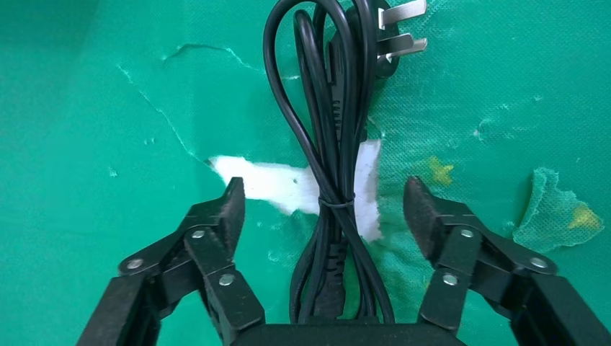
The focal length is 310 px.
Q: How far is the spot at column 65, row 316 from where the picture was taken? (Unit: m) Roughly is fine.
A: Maybe 0.27 metres.
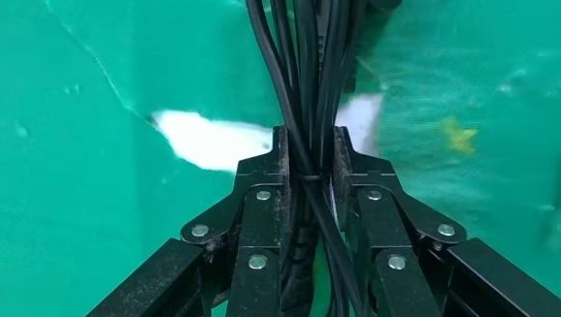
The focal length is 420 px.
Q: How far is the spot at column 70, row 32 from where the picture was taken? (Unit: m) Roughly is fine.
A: Maybe 0.21 metres.
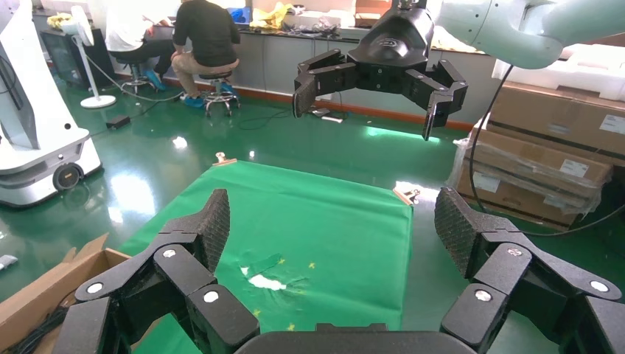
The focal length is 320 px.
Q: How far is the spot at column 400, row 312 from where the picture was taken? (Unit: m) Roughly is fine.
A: Maybe 0.57 metres.
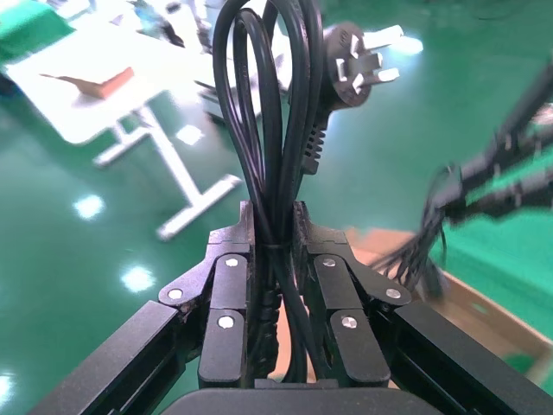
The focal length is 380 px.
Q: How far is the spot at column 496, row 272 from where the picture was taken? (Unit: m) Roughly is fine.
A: Maybe 0.55 metres.
